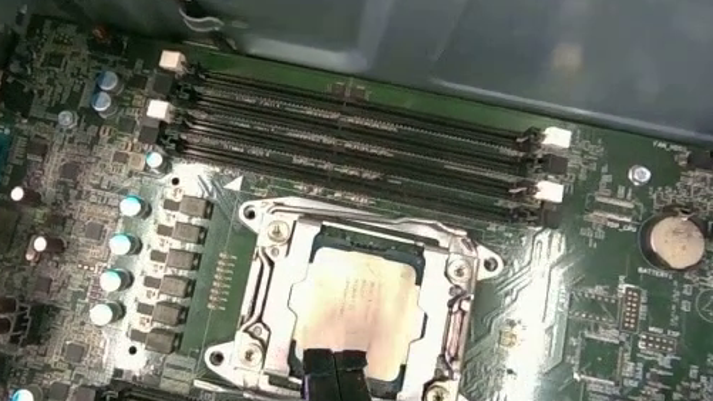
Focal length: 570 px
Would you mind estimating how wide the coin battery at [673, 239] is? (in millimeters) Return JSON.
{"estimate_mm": 24}
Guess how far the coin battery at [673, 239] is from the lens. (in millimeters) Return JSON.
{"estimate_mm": 210}
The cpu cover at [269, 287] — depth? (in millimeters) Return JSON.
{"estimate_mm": 211}
